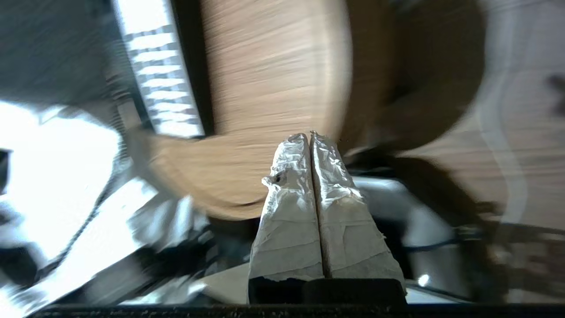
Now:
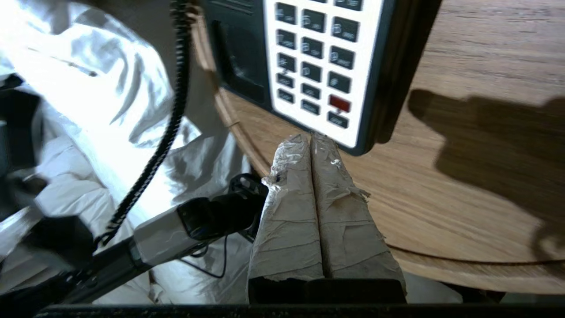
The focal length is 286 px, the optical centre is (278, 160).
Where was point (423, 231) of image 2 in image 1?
[253, 183]
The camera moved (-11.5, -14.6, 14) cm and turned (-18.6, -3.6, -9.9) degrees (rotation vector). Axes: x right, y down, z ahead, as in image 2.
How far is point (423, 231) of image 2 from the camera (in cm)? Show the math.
Match in image 1: (253, 183)
Lens distortion: small
Without the rotation = (253, 183) rotated by (18.6, 3.6, 9.9) degrees = (275, 86)
Shift in x = 275 - 423 = -148 px
Pixels from centre = 275 - 278 = -3 px
Depth = (focal length * move right - pixels from centre * move ahead) / shift = (286 * (-11.5) - (-3) * 14) / (-148) = (-3289 - (-42)) / (-148) = -3247 / (-148) = 21.9 cm
